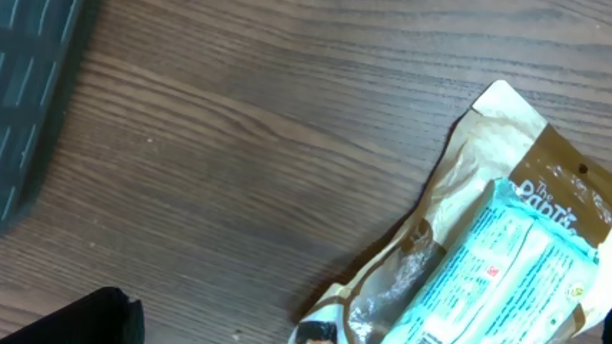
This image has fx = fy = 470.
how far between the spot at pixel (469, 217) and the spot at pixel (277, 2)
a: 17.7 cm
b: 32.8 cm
a
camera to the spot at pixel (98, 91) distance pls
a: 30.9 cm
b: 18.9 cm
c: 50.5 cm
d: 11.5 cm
a
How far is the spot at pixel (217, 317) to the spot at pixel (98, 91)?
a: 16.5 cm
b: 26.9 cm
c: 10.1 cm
a
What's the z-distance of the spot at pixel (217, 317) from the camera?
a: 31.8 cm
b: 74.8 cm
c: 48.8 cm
a
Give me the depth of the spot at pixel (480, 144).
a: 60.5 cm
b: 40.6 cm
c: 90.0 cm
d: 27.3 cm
d
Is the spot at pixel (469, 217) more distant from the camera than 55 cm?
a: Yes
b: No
b
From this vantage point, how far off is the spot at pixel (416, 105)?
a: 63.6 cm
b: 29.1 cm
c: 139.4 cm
b
